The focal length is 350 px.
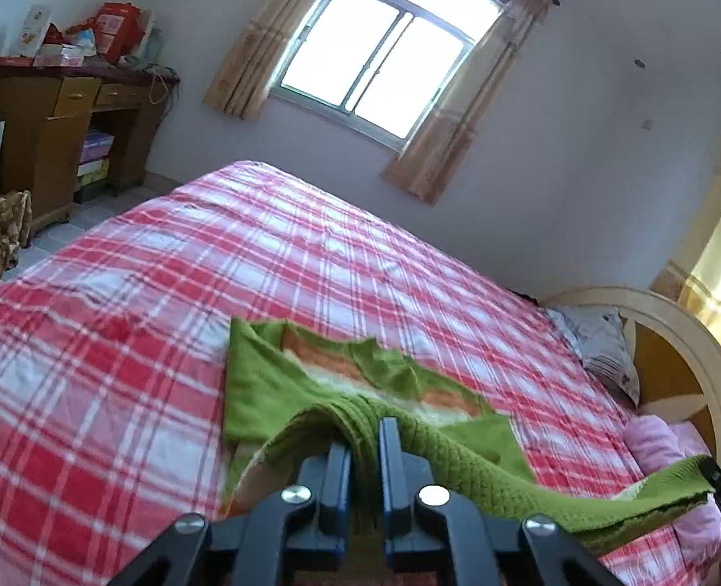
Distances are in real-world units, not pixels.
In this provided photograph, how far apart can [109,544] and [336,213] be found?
3.692 ft

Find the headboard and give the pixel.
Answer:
[704,350]

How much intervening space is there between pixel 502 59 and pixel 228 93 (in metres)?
1.682

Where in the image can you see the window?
(381, 84)

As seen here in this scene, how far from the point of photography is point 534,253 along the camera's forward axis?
2392mm

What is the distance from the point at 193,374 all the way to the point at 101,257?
0.233 m

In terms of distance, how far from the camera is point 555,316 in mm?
1592

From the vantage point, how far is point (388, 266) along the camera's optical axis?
902mm

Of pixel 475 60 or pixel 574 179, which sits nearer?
pixel 475 60

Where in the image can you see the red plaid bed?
(92,407)

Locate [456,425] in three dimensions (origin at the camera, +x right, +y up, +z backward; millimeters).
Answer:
(134, -181, -443)

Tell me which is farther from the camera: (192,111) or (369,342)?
(192,111)

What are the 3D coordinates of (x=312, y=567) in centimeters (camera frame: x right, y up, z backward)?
(-1.1, -6.1, -6.0)

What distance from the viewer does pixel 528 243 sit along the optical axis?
2.349 m

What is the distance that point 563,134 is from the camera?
1.990 m

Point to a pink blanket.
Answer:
(659, 447)

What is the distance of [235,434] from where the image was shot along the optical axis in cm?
26.0

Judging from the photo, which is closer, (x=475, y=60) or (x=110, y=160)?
(x=110, y=160)

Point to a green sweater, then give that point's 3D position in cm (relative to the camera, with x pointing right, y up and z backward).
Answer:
(273,384), at (-8.8, -9.1, -33.3)

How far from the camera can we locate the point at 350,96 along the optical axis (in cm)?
197.3

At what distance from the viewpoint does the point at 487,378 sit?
2.117 feet

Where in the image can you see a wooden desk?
(63, 118)

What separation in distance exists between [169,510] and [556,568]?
0.248m
